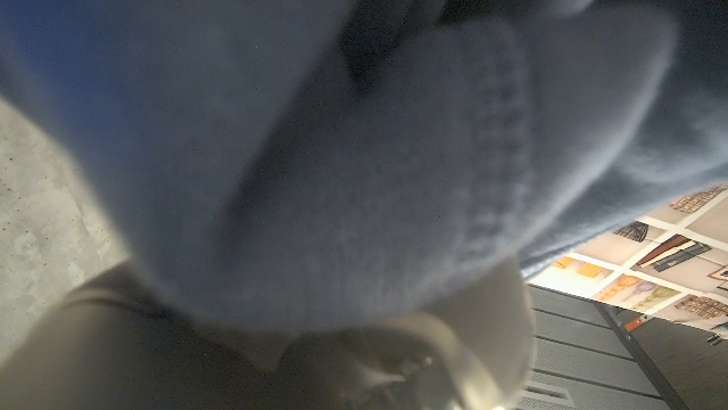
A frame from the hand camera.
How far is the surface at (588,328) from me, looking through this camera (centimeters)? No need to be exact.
168 cm
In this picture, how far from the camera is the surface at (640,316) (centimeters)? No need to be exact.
165 cm
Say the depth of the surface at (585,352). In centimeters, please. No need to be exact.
154 cm
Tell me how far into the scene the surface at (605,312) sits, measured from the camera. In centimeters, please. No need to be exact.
182 cm
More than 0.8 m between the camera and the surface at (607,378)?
Yes
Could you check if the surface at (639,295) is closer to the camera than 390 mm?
No
